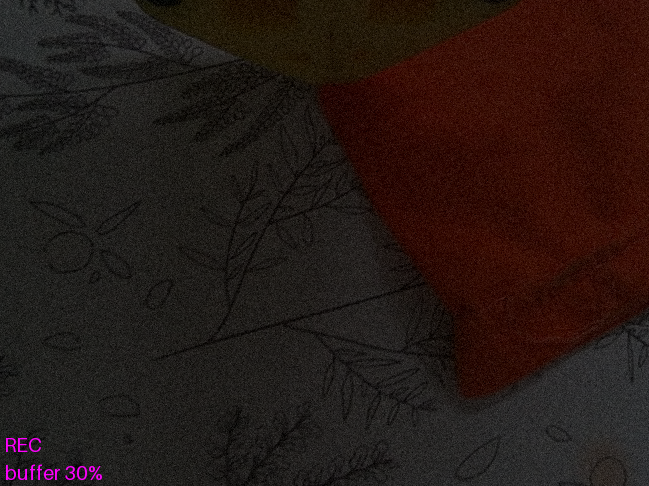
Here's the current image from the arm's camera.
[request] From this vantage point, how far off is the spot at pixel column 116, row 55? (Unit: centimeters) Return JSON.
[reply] {"result_cm": 9.6}
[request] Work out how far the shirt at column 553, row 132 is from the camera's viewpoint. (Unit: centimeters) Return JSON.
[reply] {"result_cm": 10.5}
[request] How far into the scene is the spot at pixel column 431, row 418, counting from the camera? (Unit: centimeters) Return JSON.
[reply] {"result_cm": 9.5}
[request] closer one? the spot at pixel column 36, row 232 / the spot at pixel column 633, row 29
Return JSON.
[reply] {"result": "spot at pixel column 36, row 232"}
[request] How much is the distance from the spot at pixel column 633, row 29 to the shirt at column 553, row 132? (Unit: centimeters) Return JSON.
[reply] {"result_cm": 3.4}
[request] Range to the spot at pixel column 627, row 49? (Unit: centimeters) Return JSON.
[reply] {"result_cm": 10.9}
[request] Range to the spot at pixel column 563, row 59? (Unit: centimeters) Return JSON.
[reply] {"result_cm": 10.7}
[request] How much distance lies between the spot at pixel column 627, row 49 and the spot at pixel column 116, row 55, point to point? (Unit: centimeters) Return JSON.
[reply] {"result_cm": 11.1}
